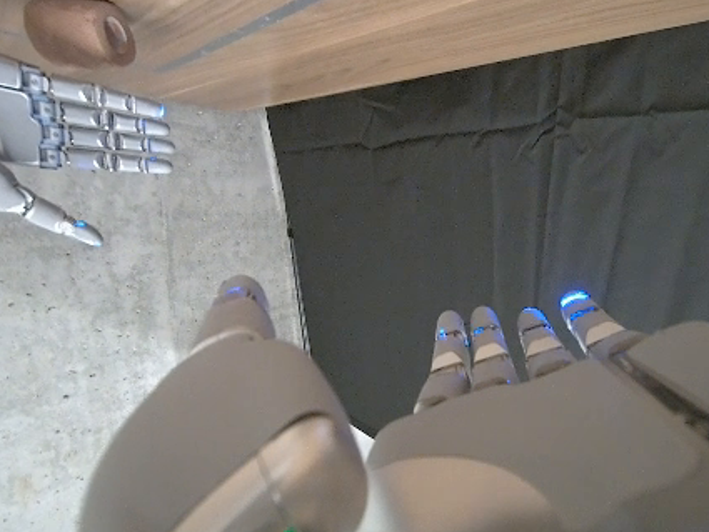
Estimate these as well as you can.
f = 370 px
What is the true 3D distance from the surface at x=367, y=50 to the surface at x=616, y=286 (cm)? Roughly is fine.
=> around 49 cm
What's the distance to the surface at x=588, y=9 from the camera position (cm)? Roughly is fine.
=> around 36 cm
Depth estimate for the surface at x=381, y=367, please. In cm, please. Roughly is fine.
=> around 100 cm
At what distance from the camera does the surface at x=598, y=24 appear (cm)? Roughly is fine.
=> around 39 cm
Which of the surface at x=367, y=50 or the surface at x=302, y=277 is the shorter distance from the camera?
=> the surface at x=367, y=50
